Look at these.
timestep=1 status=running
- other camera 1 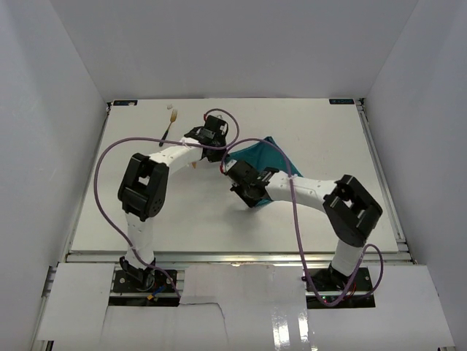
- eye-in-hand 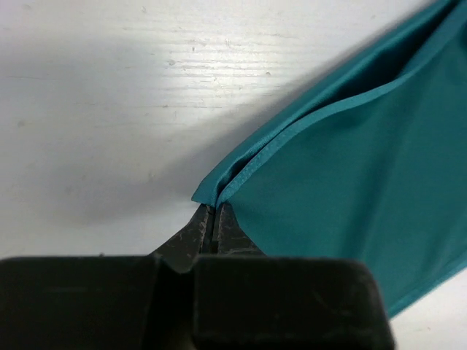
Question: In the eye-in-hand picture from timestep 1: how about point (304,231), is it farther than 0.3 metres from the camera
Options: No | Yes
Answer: No

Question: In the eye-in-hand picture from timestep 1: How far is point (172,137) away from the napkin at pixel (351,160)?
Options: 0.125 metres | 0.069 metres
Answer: 0.125 metres

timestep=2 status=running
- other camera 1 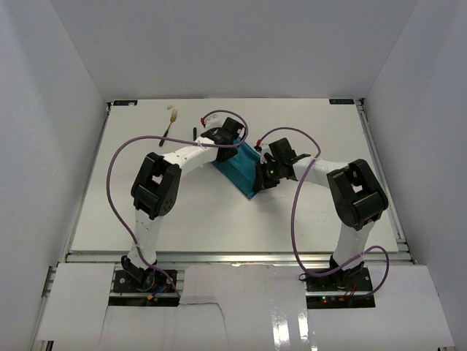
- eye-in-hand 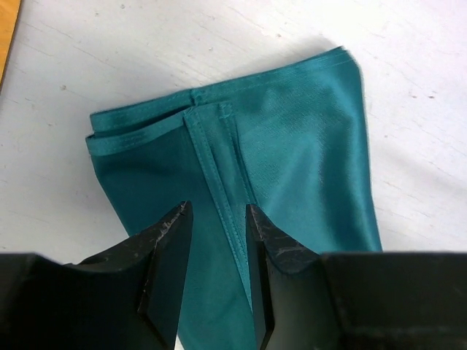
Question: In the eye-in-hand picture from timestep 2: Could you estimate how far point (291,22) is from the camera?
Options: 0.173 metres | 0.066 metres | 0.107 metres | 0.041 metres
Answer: 0.173 metres

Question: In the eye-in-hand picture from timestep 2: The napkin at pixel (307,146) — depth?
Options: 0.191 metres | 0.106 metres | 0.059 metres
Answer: 0.191 metres

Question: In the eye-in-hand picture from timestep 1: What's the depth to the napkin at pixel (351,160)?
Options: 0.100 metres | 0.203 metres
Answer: 0.203 metres

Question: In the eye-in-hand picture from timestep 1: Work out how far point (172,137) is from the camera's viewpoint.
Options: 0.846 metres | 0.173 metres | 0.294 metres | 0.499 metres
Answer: 0.173 metres

